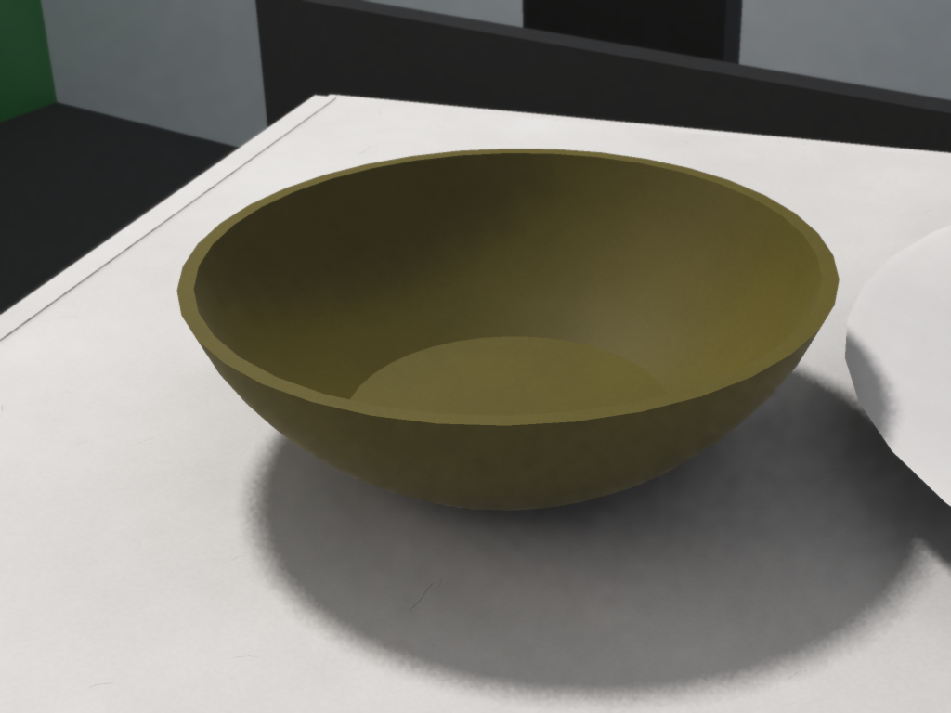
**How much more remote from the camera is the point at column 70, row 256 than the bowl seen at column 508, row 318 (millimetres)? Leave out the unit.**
2938

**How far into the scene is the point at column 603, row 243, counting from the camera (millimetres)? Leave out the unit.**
329

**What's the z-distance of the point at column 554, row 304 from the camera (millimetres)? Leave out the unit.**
328

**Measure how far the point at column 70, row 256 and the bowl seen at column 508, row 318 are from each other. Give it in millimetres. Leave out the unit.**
3071

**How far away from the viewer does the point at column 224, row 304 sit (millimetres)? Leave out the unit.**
289

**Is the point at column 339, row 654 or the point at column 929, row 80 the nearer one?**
point at column 339, row 654

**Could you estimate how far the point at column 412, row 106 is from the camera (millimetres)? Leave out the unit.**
475

